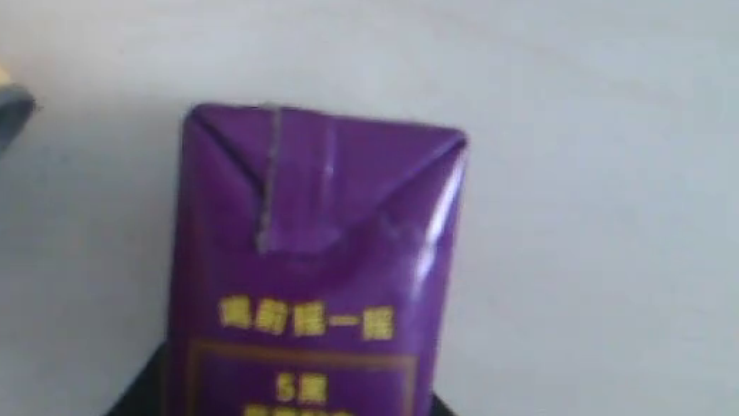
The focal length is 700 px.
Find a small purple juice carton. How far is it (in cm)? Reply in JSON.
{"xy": [312, 264], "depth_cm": 7.0}
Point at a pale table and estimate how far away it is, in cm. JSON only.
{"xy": [568, 66], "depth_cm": 11.8}
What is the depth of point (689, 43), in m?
0.114
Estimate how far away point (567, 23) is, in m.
0.117
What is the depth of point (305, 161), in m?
0.070
